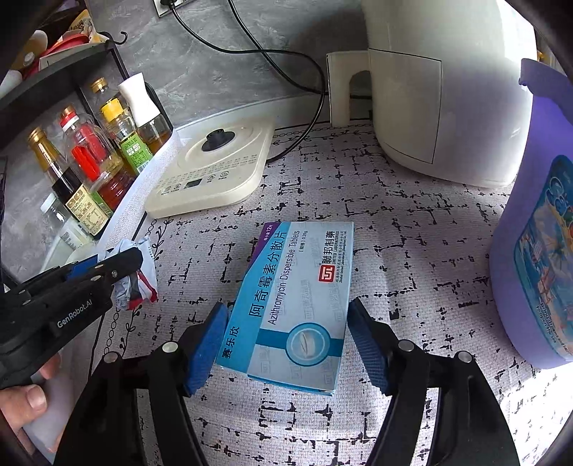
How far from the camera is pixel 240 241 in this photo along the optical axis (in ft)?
0.68

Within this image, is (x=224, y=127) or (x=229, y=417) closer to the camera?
(x=229, y=417)

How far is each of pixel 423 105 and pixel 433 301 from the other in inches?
6.59

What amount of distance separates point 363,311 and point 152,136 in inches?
16.66

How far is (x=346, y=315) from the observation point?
0.11m

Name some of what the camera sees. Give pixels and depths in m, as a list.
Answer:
- medicine box (297, 298): 0.119 m

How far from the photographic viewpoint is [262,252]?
14.6 cm

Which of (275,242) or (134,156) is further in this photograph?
(134,156)

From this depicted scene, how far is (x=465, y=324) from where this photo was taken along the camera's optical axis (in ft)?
0.37

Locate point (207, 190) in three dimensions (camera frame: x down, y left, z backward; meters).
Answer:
(-0.061, 0.086, -0.226)

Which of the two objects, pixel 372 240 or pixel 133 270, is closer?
pixel 133 270

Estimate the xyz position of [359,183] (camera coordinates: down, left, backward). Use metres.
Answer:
(-0.067, -0.079, -0.220)

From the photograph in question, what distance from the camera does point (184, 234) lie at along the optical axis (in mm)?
235

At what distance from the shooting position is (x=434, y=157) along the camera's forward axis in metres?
0.17

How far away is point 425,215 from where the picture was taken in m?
0.18

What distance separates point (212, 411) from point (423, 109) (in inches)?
11.78

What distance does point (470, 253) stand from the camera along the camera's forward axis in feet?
0.46

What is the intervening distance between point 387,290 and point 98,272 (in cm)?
19.7
